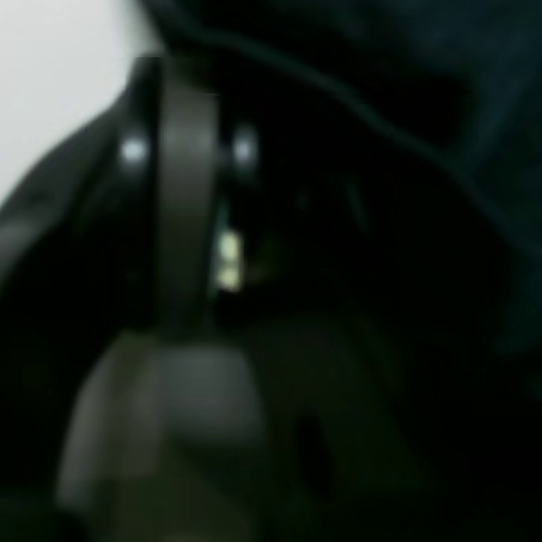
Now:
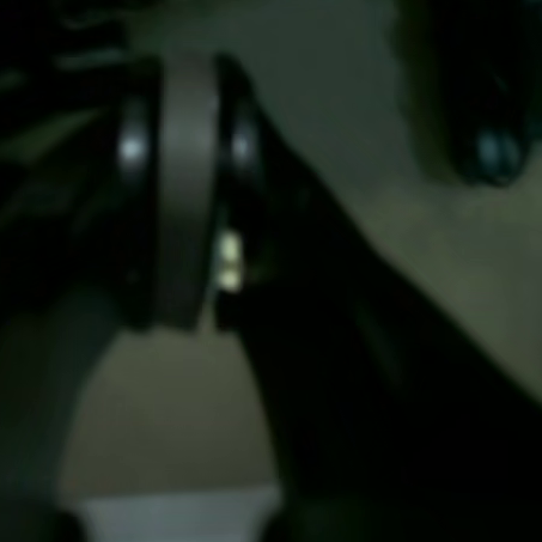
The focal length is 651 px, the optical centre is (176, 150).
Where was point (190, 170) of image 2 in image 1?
moved
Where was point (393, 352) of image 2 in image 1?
on the gripper
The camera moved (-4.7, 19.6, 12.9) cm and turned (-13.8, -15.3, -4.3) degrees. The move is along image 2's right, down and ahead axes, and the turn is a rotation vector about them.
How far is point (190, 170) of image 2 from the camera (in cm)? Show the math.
Match in image 1: it moved, so can't triangulate
Depth by eye ≈ 9.0 cm
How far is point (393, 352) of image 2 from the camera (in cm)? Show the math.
Match in image 1: it moves with the camera, so can't triangulate
Depth by eye ≈ 6.2 cm
